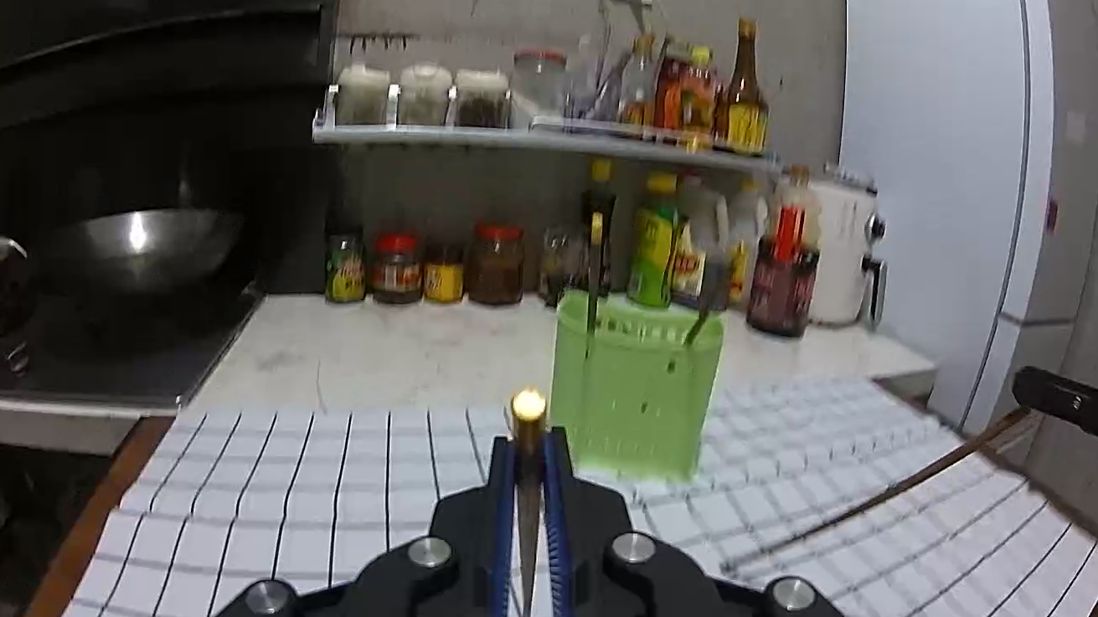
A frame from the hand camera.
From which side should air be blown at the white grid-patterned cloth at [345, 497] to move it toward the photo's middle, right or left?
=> left
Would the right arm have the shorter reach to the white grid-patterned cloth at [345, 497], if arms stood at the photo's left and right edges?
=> no
